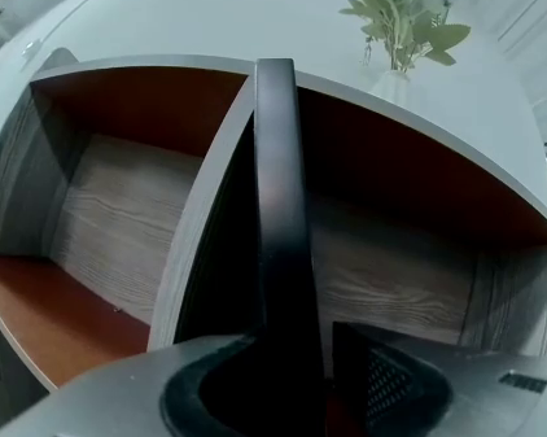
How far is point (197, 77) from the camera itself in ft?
0.33

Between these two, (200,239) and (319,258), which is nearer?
(200,239)

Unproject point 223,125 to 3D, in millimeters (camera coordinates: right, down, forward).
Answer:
(-23, -42, 85)

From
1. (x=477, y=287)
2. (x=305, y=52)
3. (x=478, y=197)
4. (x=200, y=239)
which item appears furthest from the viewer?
(x=305, y=52)

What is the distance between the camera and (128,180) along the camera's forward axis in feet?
0.75

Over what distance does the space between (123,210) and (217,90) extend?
202mm

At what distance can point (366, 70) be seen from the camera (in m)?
0.25

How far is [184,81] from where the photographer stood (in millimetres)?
105

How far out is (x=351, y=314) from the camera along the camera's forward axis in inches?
7.37

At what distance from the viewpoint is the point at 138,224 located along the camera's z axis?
21.7 cm

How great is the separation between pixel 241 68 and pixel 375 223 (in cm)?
19.6

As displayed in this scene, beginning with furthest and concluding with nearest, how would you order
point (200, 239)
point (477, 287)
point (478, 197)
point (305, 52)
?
point (305, 52) → point (477, 287) → point (478, 197) → point (200, 239)

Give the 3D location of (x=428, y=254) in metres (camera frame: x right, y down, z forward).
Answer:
(0.189, 0.044, 0.193)

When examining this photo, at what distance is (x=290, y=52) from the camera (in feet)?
0.87

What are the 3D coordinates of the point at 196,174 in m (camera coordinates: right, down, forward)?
(-0.090, -0.051, 0.224)

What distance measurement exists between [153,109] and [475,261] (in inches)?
16.16

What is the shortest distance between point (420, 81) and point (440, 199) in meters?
0.29

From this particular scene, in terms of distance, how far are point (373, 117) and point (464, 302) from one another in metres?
0.28

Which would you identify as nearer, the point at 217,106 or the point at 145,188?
the point at 217,106

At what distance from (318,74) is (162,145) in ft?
0.78

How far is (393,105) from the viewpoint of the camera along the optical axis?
8.3cm

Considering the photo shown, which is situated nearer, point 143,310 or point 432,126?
point 432,126

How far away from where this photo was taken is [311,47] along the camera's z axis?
268mm
